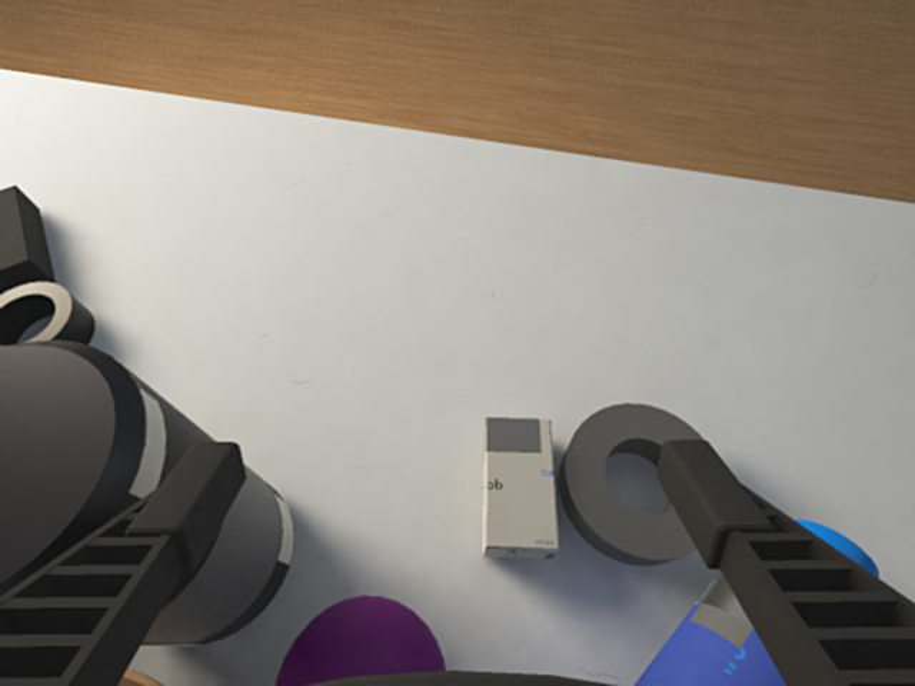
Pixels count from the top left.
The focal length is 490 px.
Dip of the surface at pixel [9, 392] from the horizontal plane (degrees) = 0
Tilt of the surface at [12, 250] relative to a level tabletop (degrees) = 0
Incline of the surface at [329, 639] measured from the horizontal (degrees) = 36
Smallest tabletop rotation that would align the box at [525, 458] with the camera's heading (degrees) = 3
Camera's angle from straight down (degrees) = 31
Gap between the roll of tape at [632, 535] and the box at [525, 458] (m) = 0.005
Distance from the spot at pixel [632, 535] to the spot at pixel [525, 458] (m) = 0.050
